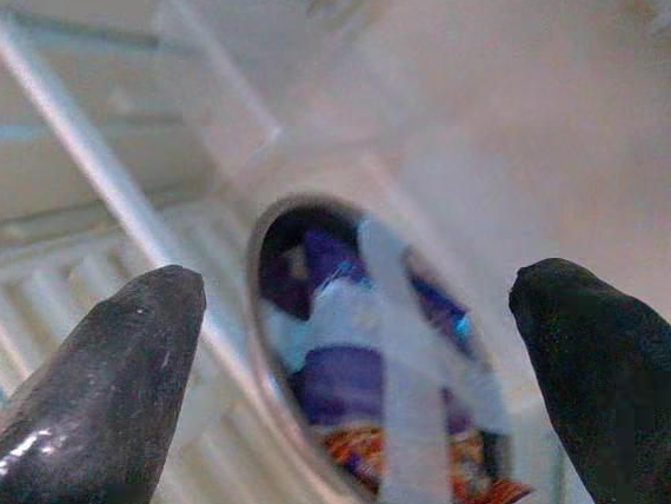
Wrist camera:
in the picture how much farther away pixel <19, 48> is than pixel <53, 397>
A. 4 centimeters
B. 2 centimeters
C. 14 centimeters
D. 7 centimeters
C
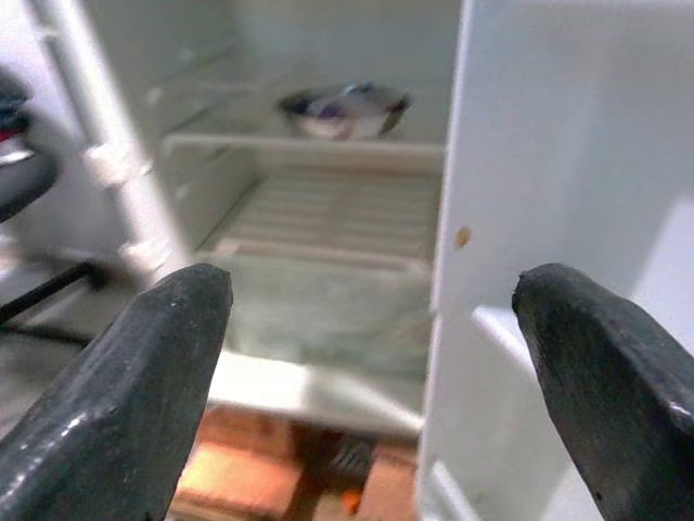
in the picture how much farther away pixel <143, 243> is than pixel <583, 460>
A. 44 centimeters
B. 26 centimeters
A
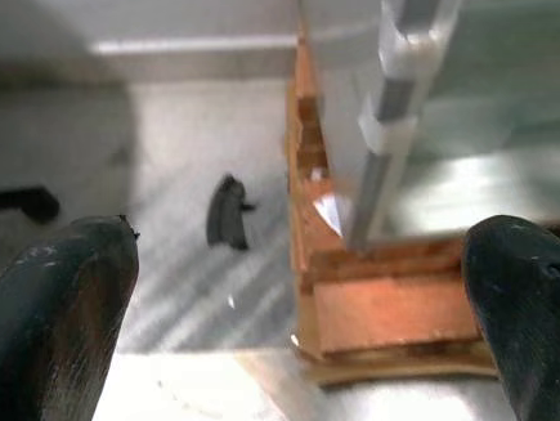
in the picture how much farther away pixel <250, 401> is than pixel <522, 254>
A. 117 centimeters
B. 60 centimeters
B
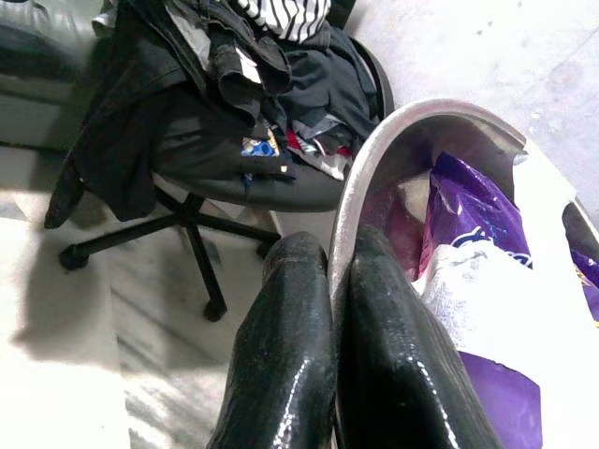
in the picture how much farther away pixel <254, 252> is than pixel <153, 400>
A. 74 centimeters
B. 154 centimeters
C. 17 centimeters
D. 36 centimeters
D
